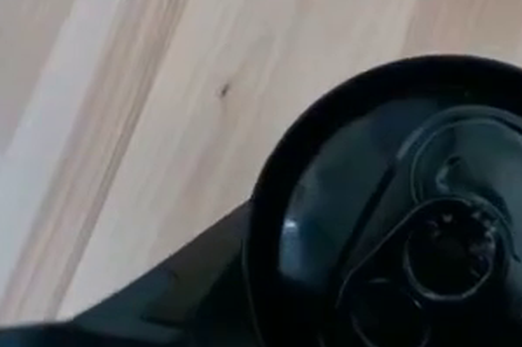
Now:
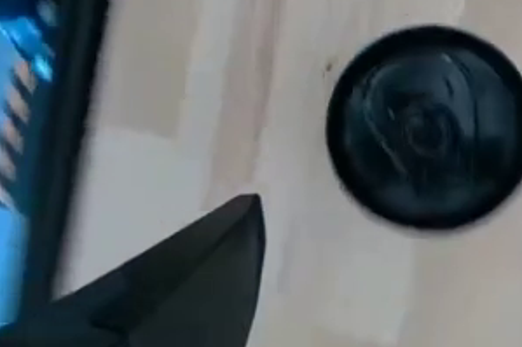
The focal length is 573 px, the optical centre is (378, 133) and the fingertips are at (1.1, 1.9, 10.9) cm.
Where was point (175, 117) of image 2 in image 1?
[14, 128]
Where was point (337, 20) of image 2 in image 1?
[246, 36]
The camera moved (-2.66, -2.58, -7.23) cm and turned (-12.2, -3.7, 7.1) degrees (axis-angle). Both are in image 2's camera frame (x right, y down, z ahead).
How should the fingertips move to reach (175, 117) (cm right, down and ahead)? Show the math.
Same point in image 1: (14, 128)
Lens distortion: small
Without the rotation = (14, 128) rotated by (12.2, 3.7, -7.1) degrees = (53, 49)
Disparity in x = 53 - 175 = -122 px
Pixels from centre = 53 - 378 = -325 px
Depth = (focal length * move right - pixels from centre * move ahead) / disparity = (573 * (-2.66) - (-325) * (-7.23)) / (-122) = (-1524.18 - 2349.75) / (-122) = -3873.93 / (-122) = 31.8 cm
Right of the camera = (x - centre x) * depth / focal length = (175 - 378) * 31.8 / 573 = -11.3 cm
Down from the camera = (y - centre y) * depth / focal length = (117 - 133) * 31.8 / 573 = -0.9 cm
From the fingertips = (right, down, depth) - fingertips = (-11.3, -0.9, 31.8) - (1.1, 1.9, 10.9) = (-12.4, -2.8, 20.9) cm
If I closed now, would that point be between the fingertips? no
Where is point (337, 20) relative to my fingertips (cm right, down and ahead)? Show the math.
Same point in image 1: (246, 36)
Lens distortion: small
Without the rotation = (246, 36) rotated by (12.2, 3.7, -7.1) degrees = (259, -78)
Disparity in y = -78 - 20 = -98 px
Pixels from centre = -78 - 133 = -211 px
Depth = (focal length * move down - pixels from centre * move ahead) / disparity = (573 * (-2.58) - (-211) * (-7.23)) / (-98) = (-1478.34 - 1525.53) / (-98) = -3003.87 / (-98) = 30.7 cm
Right of the camera = (x - centre x) * depth / focal length = (337 - 378) * 30.7 / 573 = -2.2 cm
Down from the camera = (y - centre y) * depth / focal length = (20 - 133) * 30.7 / 573 = -6.1 cm
From the fingertips = (right, down, depth) - fingertips = (-2.2, -6.1, 30.7) - (1.1, 1.9, 10.9) = (-3.3, -8.0, 19.8) cm
If I closed now, would that point be between the fingertips? no
